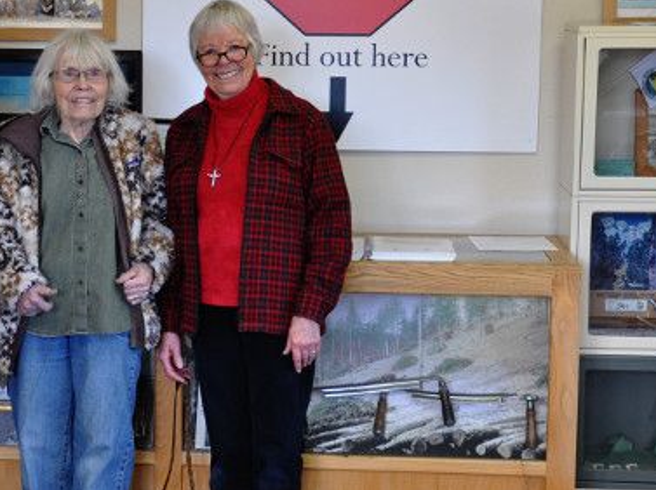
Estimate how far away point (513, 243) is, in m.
3.77
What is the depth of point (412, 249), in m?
3.63
